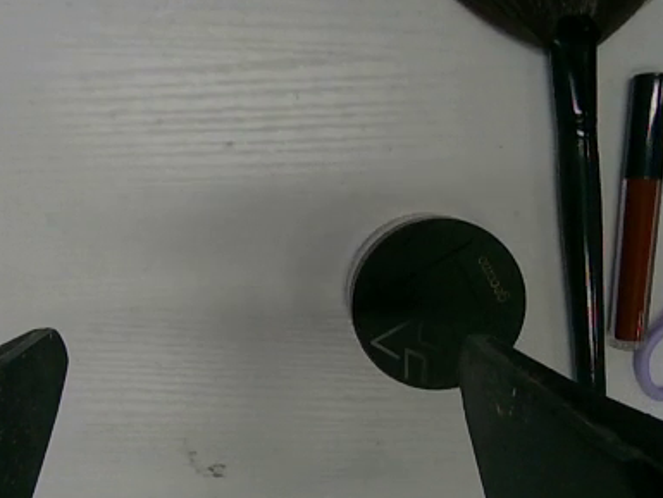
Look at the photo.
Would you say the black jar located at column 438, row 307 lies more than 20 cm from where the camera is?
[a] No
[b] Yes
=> [b]
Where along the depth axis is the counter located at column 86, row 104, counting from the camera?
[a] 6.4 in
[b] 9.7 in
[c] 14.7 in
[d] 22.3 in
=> [b]
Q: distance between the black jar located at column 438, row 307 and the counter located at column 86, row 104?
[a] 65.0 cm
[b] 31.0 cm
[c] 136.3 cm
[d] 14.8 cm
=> [d]
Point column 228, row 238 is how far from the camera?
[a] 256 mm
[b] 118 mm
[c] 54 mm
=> [a]
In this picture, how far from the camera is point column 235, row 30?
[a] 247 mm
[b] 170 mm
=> [a]
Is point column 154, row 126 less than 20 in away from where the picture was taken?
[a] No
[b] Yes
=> [b]
